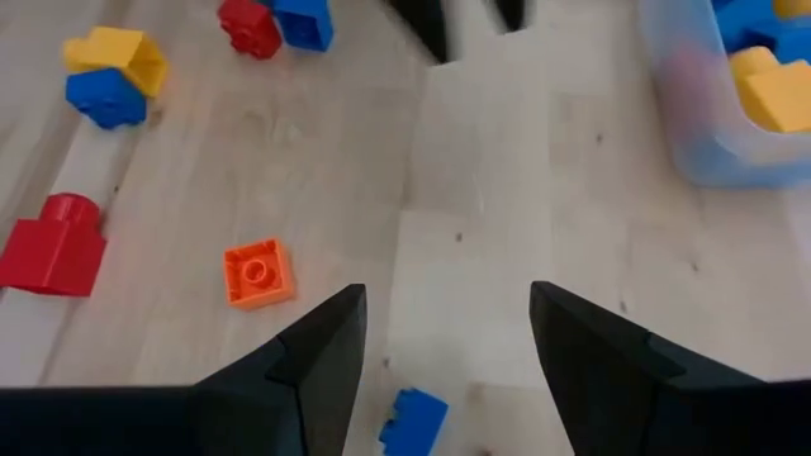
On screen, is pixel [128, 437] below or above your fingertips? Below
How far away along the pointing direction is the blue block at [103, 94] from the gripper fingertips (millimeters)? 177 mm
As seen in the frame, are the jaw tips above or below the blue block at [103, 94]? Below
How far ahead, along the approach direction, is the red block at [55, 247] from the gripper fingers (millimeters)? 109 mm
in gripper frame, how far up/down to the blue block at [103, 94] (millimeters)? 45 mm up
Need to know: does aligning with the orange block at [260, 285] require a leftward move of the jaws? Yes
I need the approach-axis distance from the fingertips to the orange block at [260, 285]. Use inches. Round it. 4 in
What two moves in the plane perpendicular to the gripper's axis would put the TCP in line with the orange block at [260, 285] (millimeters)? 91 mm left, 52 mm down
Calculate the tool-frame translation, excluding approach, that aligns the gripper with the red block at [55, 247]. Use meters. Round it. 0.20 m left, 0.03 m down
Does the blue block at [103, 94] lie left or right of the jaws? Left
